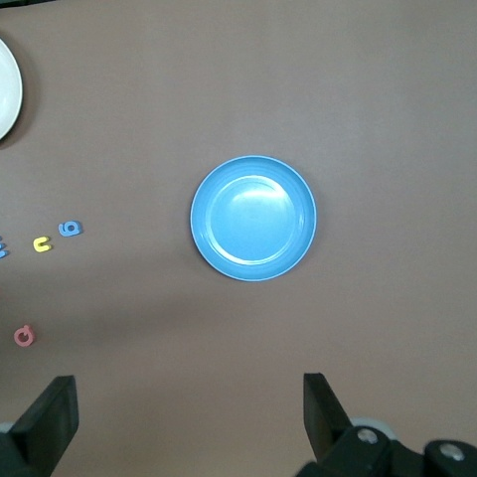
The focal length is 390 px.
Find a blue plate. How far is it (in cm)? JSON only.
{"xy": [252, 213], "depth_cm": 62.0}
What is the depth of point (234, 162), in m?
0.596
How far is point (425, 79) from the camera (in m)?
0.594
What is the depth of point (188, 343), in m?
0.652
